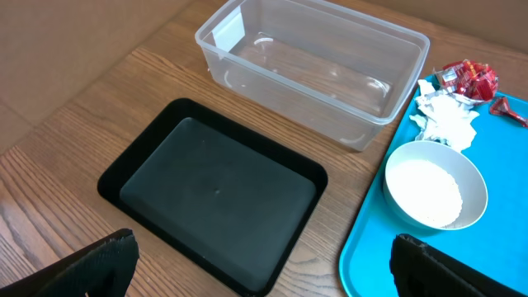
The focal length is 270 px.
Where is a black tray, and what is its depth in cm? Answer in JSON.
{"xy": [220, 190], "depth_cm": 39.0}
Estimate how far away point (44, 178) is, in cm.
41.1
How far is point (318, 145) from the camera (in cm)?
42.1
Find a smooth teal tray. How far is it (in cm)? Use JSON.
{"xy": [488, 246], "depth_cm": 33.8}
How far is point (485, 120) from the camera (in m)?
0.43
